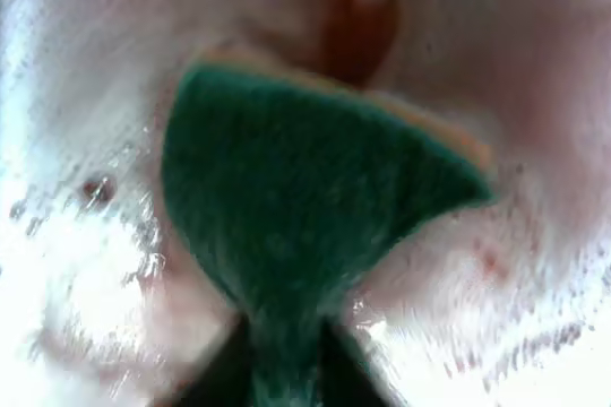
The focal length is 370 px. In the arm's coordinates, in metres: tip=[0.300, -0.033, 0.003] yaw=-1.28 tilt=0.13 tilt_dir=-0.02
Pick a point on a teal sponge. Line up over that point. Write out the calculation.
Teal sponge: at (307, 176)
Spot straight below the gripper: (280, 333)
Offset right in the image ≈ 0.006 m
Offset up in the image ≈ 0.042 m
Image right, in the arm's axes = (cos(yaw), sin(yaw)) = (cos(-1.28), sin(-1.28)) = (0.287, -0.958)
Image up, in the arm's axes = (-sin(yaw), cos(yaw)) = (0.958, 0.287)
Move = offset right × image right + offset up × image up = 0.006 × (0.287, -0.958) + 0.042 × (0.958, 0.287) = (0.042, 0.006) m
Goal = tip + move = (0.300, -0.033) + (0.042, 0.006) = (0.342, -0.027) m
Distance to move = √(0.042² + 0.006²) = 0.042 m
Lined up before moving (within 0.02 m)? 0.042 ≥ 0.02, so no
